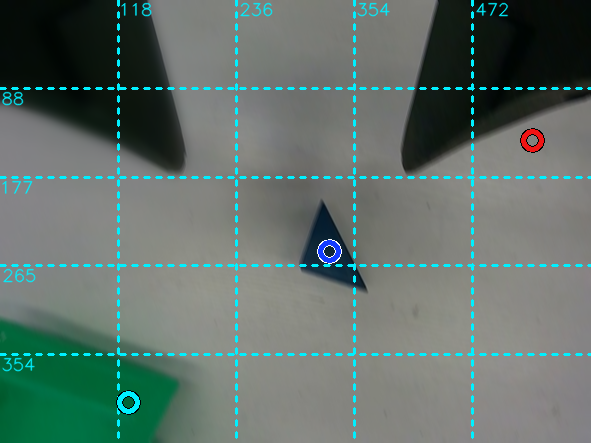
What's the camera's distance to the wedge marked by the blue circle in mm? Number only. 200
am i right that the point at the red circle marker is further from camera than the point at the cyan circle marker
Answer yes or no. yes
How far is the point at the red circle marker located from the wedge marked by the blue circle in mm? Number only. 155
